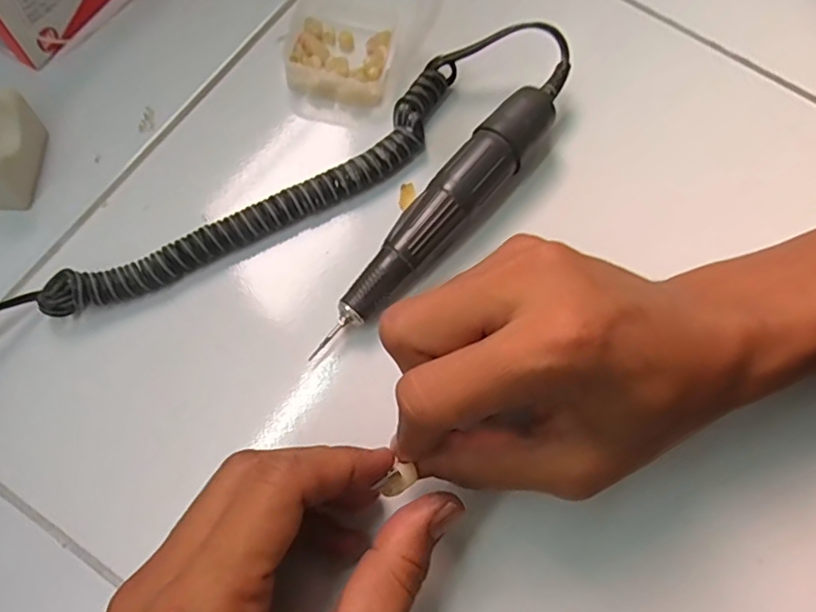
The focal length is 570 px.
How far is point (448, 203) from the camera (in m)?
0.260
